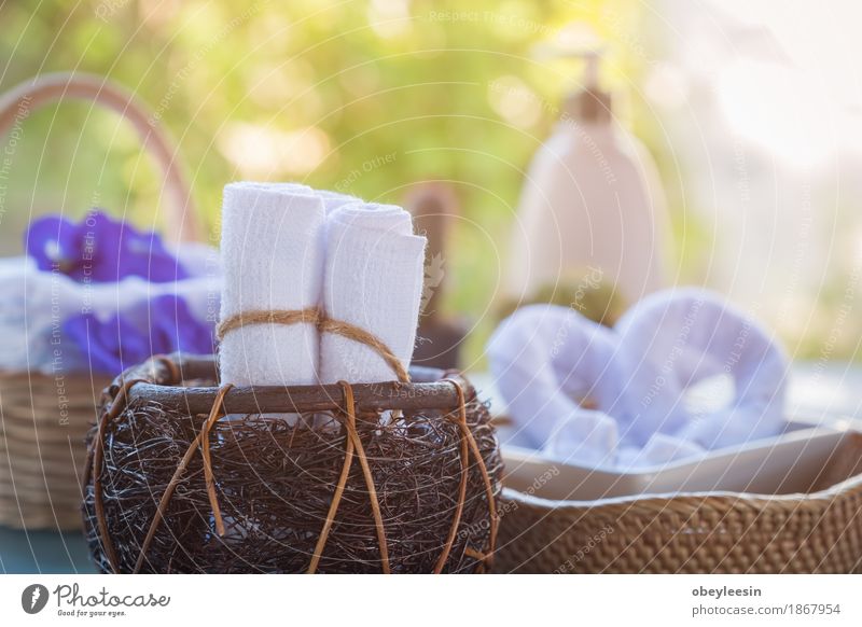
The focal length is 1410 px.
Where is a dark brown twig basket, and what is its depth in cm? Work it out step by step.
Pixel: (290, 474)
Edges: (89, 471), (500, 477)
Span in pixels = √((500 − 89)² + (477 − 471)²) = 411 px
Actual span ≈ 16.0 cm
Depth = focal length × actual span ÷ span in pixels = 1410 × 16.0 ÷ 411 = 54.9 cm
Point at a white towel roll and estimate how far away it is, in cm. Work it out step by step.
Pixel: (270, 280)
Edges: (268, 384), (273, 185)
Span in pixels = √((273 − 268)² + (384 − 185)²) = 199 px
Actual span ≈ 7.8 cm
Depth = focal length × actual span ÷ span in pixels = 1410 × 7.8 ÷ 199 = 55.3 cm
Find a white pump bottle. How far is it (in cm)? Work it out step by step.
Pixel: (589, 205)
Edges: (585, 274), (598, 56)
Span in pixels = √((598 − 585)² + (274 − 56)²) = 218 px
Actual span ≈ 15.3 cm
Depth = focal length × actual span ÷ span in pixels = 1410 × 15.3 ÷ 218 = 99.0 cm
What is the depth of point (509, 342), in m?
0.76
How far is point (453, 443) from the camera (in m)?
0.56
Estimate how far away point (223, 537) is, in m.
0.55
